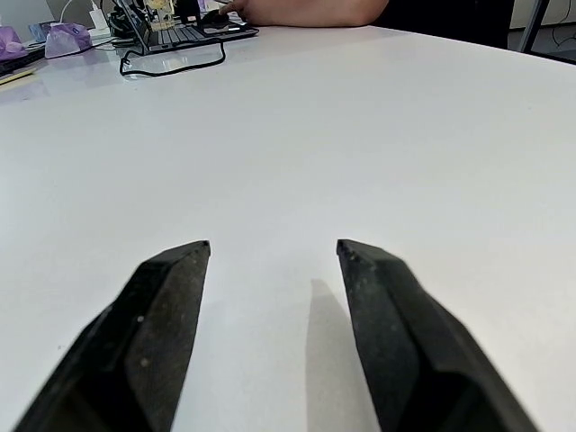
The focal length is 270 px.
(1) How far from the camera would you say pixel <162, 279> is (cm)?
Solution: Around 6.8 cm.
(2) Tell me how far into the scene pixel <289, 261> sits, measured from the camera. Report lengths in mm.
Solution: Roughly 115 mm.
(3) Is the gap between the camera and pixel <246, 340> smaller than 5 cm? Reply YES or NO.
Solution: NO
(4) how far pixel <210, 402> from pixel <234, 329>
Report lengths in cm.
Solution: Roughly 2.3 cm in a straight line.
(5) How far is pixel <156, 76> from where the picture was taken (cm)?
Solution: Pixel <156, 76> sits about 38.1 cm away.
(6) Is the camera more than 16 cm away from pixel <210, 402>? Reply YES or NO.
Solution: NO
